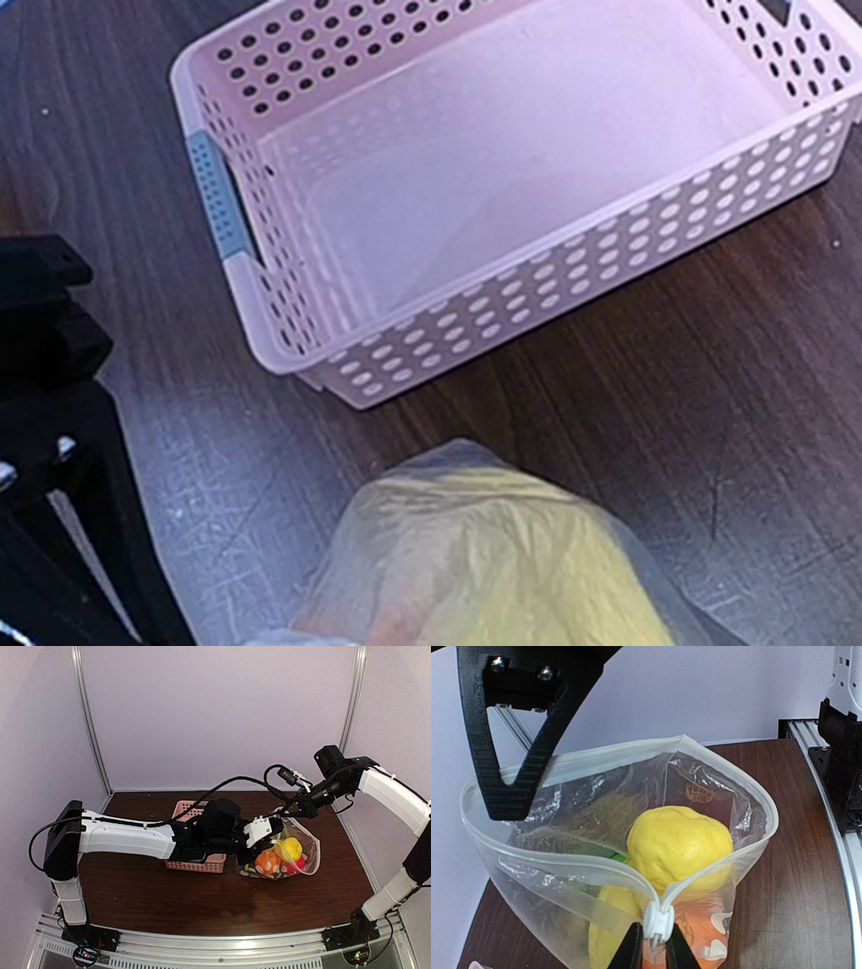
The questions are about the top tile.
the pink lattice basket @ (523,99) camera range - 42.8 centimetres.
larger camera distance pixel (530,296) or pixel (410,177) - Pixel (410,177).
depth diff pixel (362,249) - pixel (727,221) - 6.3 centimetres.
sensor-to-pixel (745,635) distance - 29.4 centimetres.
